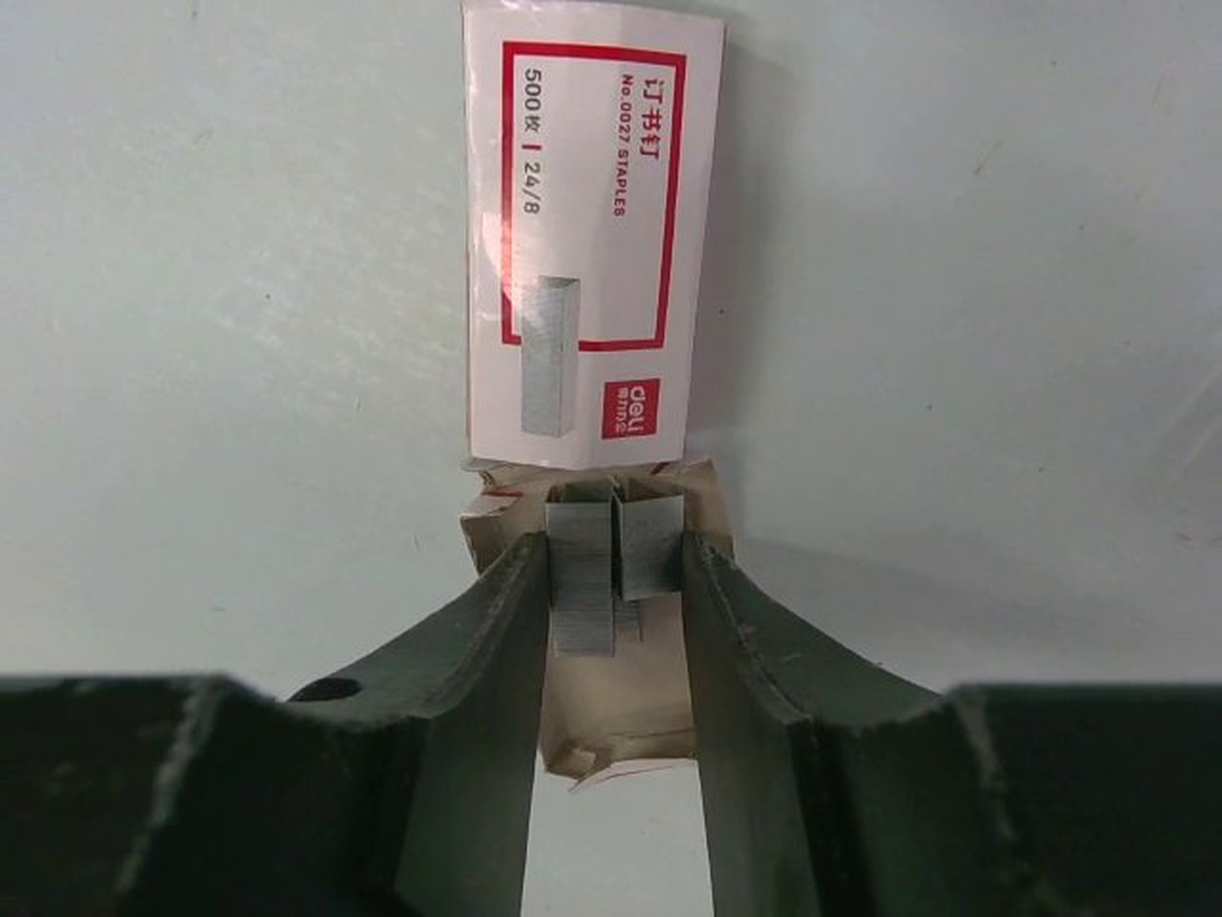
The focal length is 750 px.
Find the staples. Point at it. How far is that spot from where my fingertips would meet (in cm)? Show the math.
Where the fingertips would meet: at (613, 548), depth ≈ 14.9 cm
Staples: at (583, 574), depth ≈ 14.6 cm
Ahead = object depth - fingertip depth = 14.6 - 14.9 = -0.3 cm
Right of the fingertips ≈ -0.6 cm
Down from the fingertips ≈ 0.5 cm
Straight-line distance = sqrt(ahead^2 + right^2 + down^2) = sqrt((-0.3)^2 + (-0.6)^2 + 0.5^2) = 0.8 cm
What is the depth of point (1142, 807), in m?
0.03
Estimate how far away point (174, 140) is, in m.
0.12
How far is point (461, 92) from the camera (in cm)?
12.1
